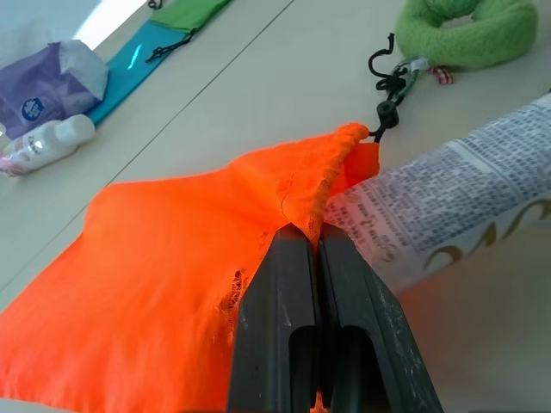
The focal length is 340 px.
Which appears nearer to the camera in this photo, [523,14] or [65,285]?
[523,14]

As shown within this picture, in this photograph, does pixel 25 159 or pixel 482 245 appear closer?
pixel 482 245

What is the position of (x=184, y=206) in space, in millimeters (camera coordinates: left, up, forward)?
(48, 1, 181)

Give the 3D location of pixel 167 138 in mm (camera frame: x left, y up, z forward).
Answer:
(92, 60, 291)

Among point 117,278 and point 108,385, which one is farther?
point 117,278

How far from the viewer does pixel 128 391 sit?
0.429 ft

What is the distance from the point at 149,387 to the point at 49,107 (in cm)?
39.1

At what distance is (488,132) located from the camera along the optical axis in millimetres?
124

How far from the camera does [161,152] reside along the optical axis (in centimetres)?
28.2

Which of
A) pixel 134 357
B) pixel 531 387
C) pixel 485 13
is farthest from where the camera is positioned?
pixel 485 13

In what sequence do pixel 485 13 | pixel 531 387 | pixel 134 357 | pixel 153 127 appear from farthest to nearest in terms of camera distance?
pixel 153 127 → pixel 485 13 → pixel 134 357 → pixel 531 387

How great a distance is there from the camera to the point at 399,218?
11.2 centimetres

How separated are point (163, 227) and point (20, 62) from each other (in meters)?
0.364

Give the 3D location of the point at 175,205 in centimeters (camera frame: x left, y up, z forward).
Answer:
(5.4, 0.2, 18.6)

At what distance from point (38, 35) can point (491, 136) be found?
0.499m

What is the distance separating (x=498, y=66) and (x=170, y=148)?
23.0 centimetres

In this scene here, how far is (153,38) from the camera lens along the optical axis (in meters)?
0.446

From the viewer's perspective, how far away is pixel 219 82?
0.992 ft

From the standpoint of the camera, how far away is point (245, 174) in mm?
154

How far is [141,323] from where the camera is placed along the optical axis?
0.145 metres

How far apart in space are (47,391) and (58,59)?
0.374m

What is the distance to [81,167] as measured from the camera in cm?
34.3

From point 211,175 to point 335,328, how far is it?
13.8 centimetres
